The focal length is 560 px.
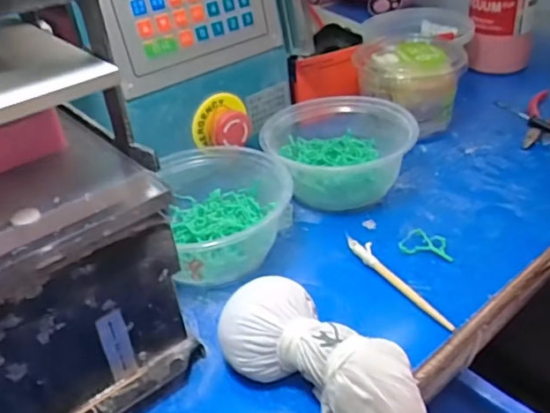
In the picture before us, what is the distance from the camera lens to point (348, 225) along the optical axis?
1.527ft

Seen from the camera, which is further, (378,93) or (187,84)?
(378,93)

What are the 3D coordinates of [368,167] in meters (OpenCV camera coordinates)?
(0.076, -0.032, 0.449)

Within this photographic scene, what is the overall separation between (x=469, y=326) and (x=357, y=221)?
136mm

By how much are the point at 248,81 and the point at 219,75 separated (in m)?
0.032

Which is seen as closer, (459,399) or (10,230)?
(10,230)

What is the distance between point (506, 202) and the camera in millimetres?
472

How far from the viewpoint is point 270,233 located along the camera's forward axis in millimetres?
425

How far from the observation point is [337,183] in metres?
0.458

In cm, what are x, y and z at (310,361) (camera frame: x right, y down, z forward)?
(2.0, 8.7, 31.3)

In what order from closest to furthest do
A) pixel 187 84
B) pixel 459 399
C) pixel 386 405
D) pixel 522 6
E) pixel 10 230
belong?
pixel 10 230 < pixel 386 405 < pixel 459 399 < pixel 187 84 < pixel 522 6

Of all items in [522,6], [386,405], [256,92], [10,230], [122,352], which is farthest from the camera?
[522,6]

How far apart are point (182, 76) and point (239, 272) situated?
0.573ft

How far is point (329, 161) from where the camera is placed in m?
0.473

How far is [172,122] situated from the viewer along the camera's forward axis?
479 mm

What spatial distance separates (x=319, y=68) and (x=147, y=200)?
0.381m

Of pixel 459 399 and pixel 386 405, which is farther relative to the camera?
pixel 459 399

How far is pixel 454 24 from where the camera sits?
2.265 feet

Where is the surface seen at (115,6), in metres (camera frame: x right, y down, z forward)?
(-0.118, -0.149, 0.420)

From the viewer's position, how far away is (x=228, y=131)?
1.629ft

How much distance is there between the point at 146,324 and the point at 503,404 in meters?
0.254

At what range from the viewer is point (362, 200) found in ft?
1.539

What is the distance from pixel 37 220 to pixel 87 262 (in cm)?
4.8
